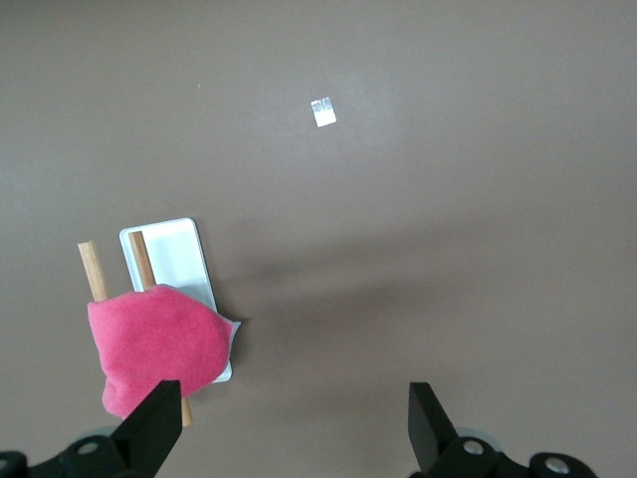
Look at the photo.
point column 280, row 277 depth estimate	53.3 centimetres
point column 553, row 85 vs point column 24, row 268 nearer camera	point column 553, row 85
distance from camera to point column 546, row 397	54.3 centimetres
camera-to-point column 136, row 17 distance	48.0 centimetres
